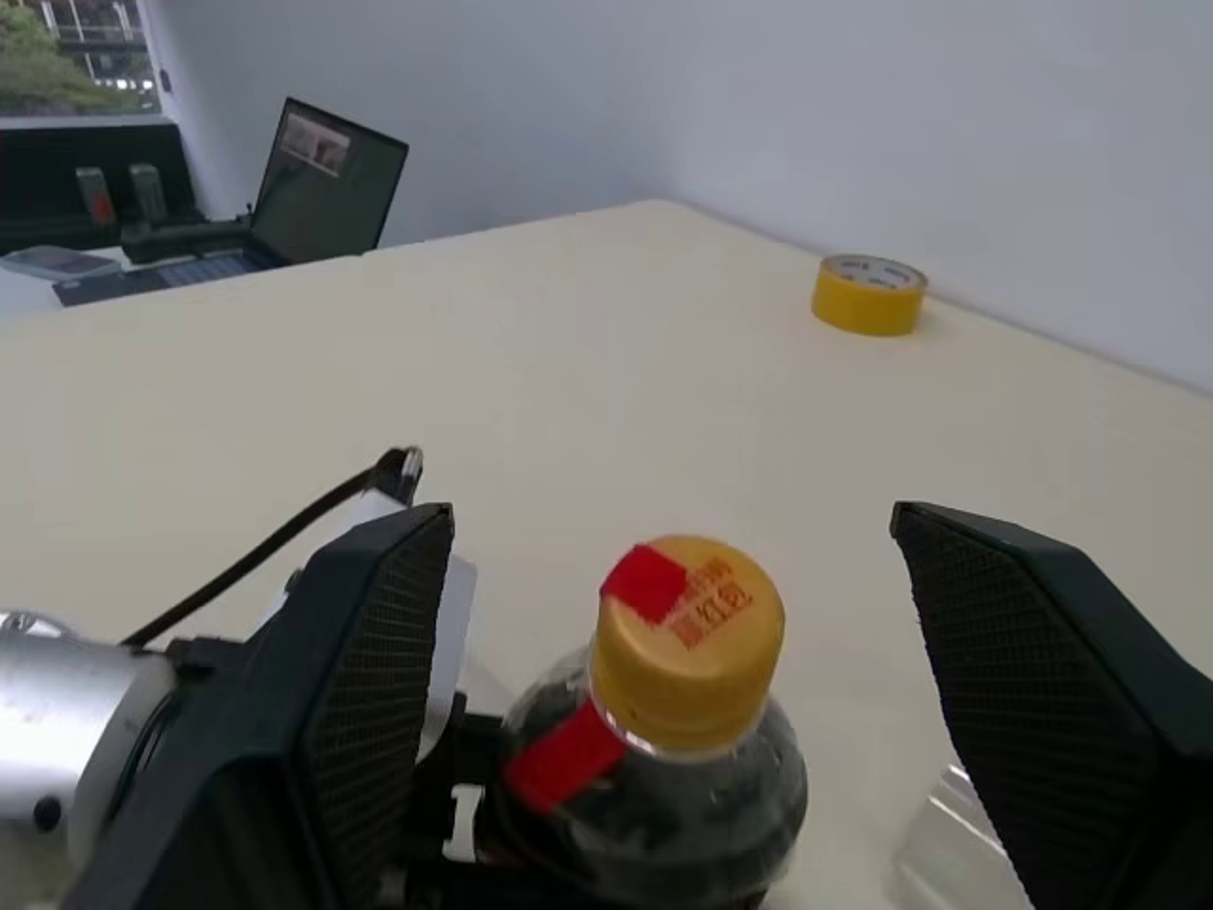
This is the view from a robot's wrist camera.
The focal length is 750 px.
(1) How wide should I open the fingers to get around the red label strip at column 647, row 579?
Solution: roughly 1.2 centimetres
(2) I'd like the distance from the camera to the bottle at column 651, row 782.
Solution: roughly 13.0 centimetres
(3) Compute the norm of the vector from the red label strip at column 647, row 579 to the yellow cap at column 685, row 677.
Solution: roughly 1.7 centimetres
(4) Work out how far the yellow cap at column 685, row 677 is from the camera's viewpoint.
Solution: roughly 10.9 centimetres
